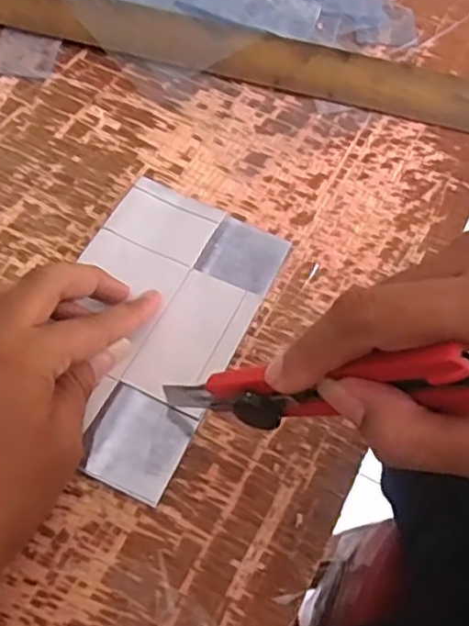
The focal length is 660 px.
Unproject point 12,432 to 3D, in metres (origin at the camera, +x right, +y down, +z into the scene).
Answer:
(-0.089, 0.048, 0.268)

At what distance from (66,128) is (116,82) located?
2.19 inches

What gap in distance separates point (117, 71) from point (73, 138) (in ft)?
0.24

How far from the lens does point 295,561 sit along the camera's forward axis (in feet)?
1.01

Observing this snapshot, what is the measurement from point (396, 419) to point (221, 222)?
0.20 metres

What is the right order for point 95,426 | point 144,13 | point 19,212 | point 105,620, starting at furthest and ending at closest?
point 144,13
point 19,212
point 95,426
point 105,620

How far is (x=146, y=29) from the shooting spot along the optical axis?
1.596 ft

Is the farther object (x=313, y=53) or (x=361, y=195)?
(x=313, y=53)

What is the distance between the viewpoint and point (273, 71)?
472 mm

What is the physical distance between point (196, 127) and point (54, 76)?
0.367 feet

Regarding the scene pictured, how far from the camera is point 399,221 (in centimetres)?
41.6

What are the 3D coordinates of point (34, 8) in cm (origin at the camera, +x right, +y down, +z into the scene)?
(-14.9, -22.7, 48.6)

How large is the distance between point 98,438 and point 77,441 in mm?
39

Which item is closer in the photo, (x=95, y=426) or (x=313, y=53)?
(x=95, y=426)

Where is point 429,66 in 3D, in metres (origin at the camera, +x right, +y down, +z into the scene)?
(0.147, -0.186, 0.493)

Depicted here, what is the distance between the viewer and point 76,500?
316mm

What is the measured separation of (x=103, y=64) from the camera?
1.558 ft

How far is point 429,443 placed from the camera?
227mm

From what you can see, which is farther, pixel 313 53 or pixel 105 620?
pixel 313 53

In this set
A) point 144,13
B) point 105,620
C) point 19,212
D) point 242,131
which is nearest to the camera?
point 105,620

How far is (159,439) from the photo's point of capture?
13.02 inches

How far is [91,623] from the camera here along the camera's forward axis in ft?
0.95

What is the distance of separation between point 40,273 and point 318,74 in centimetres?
26.6
